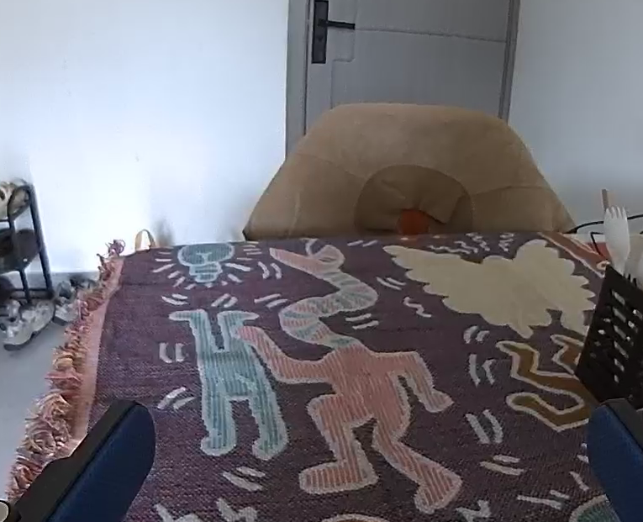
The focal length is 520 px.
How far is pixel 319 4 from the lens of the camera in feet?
5.463

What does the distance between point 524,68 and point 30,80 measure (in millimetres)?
1860

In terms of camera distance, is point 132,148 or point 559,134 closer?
point 559,134

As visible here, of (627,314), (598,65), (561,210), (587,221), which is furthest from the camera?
(587,221)

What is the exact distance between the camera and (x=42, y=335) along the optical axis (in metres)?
1.691

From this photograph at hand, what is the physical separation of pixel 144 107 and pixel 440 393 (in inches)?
64.67

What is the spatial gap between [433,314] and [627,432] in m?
0.484

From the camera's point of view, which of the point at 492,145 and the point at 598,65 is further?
the point at 598,65

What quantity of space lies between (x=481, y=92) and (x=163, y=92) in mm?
1208

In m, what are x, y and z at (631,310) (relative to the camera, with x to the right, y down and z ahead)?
(0.261, 0.044, 0.381)

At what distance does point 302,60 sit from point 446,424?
1594 mm

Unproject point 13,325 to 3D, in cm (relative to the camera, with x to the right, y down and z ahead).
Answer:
(-110.1, 23.1, 159.8)

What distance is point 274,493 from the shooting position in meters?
0.346

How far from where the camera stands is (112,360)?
0.473m

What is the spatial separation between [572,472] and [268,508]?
0.235 m

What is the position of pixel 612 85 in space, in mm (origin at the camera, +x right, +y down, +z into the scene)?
(828, -508, 1258)

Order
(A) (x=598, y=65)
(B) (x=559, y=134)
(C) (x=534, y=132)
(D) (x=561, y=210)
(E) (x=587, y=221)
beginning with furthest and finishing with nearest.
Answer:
(C) (x=534, y=132) > (B) (x=559, y=134) > (E) (x=587, y=221) > (A) (x=598, y=65) > (D) (x=561, y=210)

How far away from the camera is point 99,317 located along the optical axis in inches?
21.08

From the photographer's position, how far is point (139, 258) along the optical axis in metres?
0.672

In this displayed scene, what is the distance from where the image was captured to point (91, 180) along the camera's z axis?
1832 mm

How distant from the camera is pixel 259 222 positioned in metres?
0.912

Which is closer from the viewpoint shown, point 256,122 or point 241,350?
point 241,350

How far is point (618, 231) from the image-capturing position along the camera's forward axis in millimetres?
400
